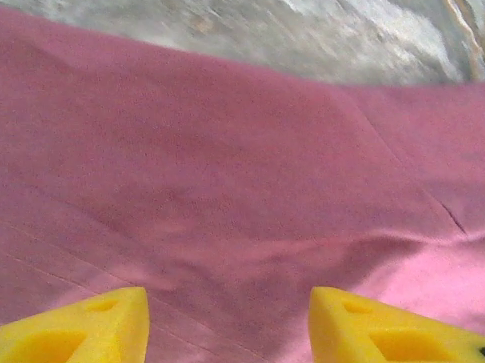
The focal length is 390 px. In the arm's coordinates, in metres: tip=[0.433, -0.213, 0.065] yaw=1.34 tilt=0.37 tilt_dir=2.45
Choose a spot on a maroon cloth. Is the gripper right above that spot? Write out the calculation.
Maroon cloth: pixel (79, 163)
Spot straight below the gripper: (211, 262)
Error right in the picture ≈ -0.039 m
Error up in the picture ≈ 0.031 m
Picture right, in the arm's axes = (cos(yaw), sin(yaw)) = (cos(1.34), sin(1.34)) = (0.229, 0.973)
Picture up, in the arm's axes = (-sin(yaw), cos(yaw)) = (-0.973, 0.229)
Move = error right × picture right + error up × picture up = -0.039 × (0.229, 0.973) + 0.031 × (-0.973, 0.229) = (-0.039, -0.031) m
New position = tip + move = (0.433, -0.213) + (-0.039, -0.031) = (0.394, -0.244) m
Distance to move = √((-0.039)² + (-0.031)²) = 0.050 m
Lined up (within 0.02 m)? 0.050 ≥ 0.02, so no
